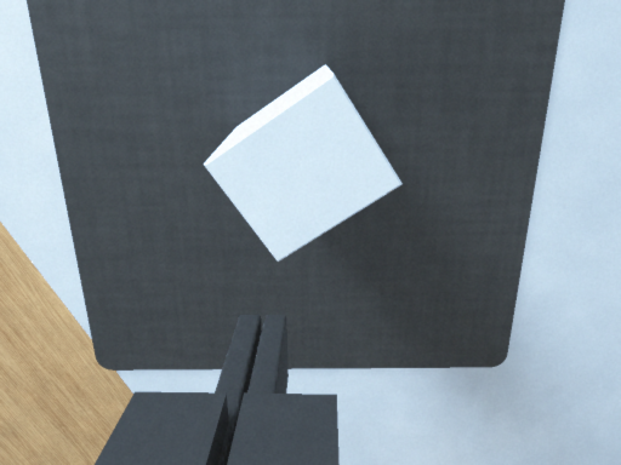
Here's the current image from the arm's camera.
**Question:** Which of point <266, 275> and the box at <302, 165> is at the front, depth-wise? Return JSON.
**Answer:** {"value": "box at <302, 165>"}

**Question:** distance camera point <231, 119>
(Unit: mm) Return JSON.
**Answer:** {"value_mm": 278}

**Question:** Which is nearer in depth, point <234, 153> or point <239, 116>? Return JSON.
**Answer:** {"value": "point <234, 153>"}

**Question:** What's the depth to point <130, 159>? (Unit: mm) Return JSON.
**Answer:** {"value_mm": 286}

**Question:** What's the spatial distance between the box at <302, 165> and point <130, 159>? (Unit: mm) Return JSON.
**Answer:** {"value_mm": 141}

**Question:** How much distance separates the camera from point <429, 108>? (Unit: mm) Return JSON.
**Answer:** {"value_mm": 276}

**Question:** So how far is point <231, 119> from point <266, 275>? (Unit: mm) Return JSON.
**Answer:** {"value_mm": 100}

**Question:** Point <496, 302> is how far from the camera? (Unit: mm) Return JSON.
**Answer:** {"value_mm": 321}

